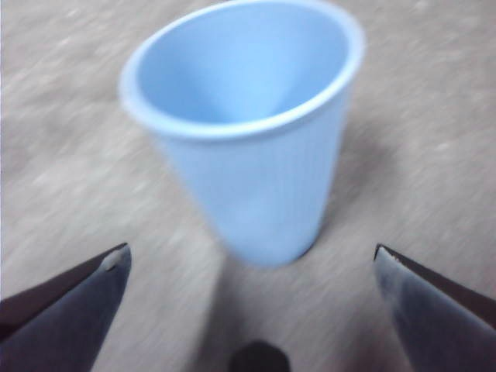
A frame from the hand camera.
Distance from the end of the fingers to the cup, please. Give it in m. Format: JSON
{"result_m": 0.086}

